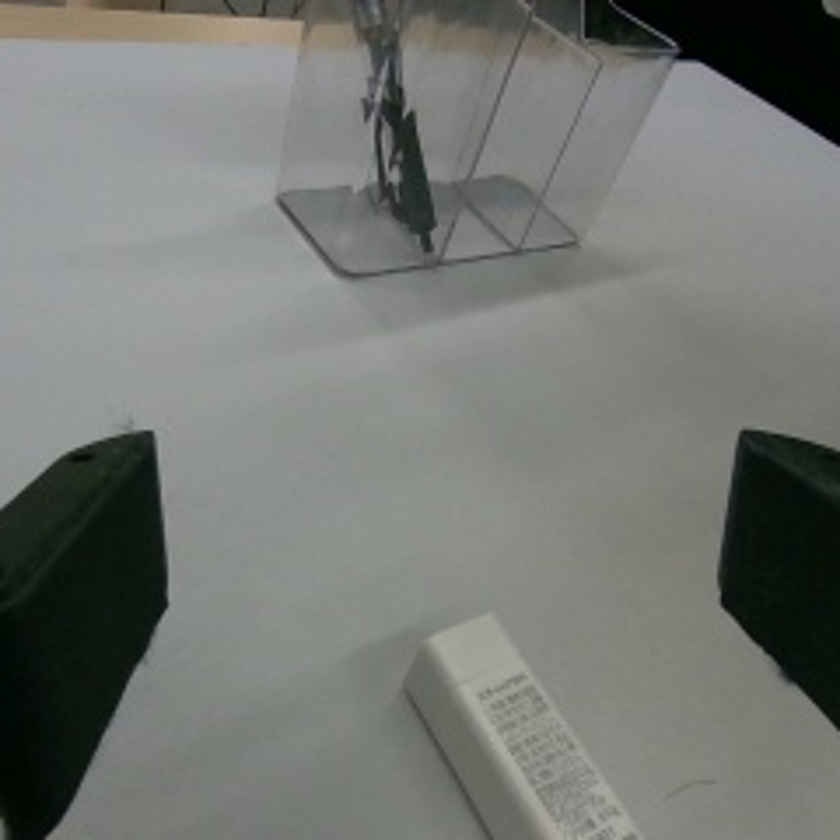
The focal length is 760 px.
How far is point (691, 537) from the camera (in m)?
0.225
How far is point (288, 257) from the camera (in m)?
0.275
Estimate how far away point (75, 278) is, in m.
0.237
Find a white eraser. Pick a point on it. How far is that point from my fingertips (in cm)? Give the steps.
Where the fingertips would meet: at (449, 470), depth ≈ 11.4 cm
White eraser: at (540, 796), depth ≈ 13.6 cm
Forward = object depth - fingertip depth = 13.6 - 11.4 = 2.2 cm
Right of the fingertips ≈ 1.8 cm
Down from the fingertips ≈ 6.0 cm
Total distance = sqrt(forward^2 + right^2 + down^2) = sqrt(2.2^2 + 1.8^2 + 6.0^2) = 6.6 cm
